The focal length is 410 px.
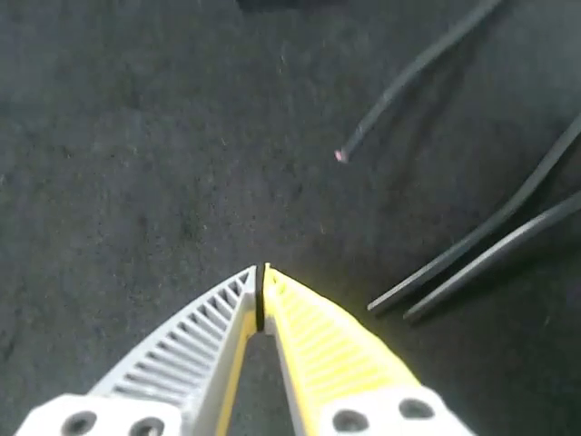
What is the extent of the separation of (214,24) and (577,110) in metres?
0.156

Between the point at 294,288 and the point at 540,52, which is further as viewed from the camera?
the point at 540,52

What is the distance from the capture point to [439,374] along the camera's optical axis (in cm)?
13.9

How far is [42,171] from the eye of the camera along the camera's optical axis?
0.181 m

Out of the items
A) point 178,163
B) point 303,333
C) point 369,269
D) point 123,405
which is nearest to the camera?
point 123,405

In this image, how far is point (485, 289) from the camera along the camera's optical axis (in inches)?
5.72

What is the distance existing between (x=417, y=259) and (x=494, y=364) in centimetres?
4.2

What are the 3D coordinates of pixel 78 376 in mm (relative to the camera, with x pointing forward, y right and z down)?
(155, -75, 61)

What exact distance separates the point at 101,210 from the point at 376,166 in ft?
0.374

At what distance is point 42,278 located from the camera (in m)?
0.168

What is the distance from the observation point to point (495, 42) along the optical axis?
171 mm

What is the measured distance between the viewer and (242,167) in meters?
0.169

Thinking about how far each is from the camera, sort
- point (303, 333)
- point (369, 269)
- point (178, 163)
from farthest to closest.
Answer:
point (178, 163) → point (369, 269) → point (303, 333)

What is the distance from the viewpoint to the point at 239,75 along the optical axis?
18.2 centimetres

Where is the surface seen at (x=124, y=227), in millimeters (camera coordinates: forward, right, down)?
(169, -64, 6)

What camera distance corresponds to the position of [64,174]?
17.9 centimetres

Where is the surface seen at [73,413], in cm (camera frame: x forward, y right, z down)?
(7.0, -3.5, 3.4)

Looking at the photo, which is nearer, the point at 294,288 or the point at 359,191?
the point at 294,288

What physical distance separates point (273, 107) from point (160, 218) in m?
0.066

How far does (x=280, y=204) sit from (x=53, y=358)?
104 mm

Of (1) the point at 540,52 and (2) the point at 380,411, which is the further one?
(1) the point at 540,52

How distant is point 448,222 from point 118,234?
0.423 ft

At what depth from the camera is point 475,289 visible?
0.478ft
